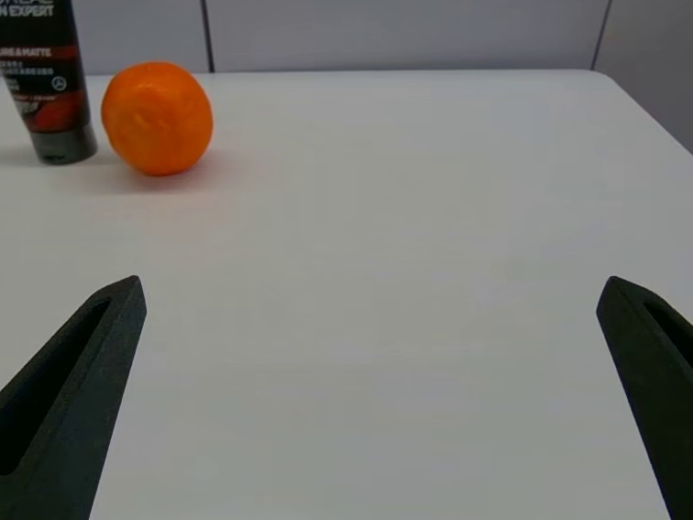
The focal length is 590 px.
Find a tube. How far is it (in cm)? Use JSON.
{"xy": [26, 13], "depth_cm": 38.8}
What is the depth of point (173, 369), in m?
0.279
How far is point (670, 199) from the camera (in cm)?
40.0
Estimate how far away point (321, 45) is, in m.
0.599
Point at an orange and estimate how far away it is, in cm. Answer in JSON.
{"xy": [156, 109], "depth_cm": 38.5}
